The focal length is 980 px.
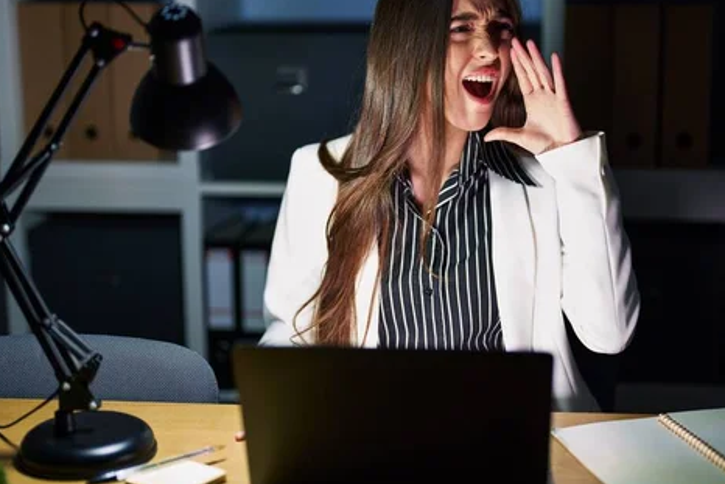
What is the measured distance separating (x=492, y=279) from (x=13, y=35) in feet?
4.75

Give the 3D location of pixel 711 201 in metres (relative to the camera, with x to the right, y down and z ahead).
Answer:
(0.83, -0.10, 2.32)

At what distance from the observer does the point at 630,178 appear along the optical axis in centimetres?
232

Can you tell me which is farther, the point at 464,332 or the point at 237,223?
the point at 237,223

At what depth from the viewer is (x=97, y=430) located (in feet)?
3.91

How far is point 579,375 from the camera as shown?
5.50ft

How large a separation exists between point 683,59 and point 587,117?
255 mm

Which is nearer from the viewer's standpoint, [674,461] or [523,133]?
[674,461]

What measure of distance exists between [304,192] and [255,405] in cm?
83

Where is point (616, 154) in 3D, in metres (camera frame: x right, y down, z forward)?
(0.61, -0.21, 2.33)

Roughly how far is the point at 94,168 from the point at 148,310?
0.39 metres

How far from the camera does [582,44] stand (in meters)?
2.27

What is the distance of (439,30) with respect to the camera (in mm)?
1640

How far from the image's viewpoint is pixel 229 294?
2521 mm

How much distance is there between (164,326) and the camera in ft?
8.43

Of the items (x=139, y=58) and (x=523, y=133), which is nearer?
(x=523, y=133)

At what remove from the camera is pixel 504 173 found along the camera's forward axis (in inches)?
68.9

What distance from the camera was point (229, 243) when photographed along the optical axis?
2502mm

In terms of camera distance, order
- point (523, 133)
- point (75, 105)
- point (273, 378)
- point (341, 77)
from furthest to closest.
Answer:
1. point (341, 77)
2. point (523, 133)
3. point (75, 105)
4. point (273, 378)

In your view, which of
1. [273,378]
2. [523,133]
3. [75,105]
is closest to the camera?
[273,378]

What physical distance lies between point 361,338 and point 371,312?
0.05 meters

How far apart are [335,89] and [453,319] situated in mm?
916

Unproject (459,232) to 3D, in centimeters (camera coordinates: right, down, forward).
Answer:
(17, -2, 172)
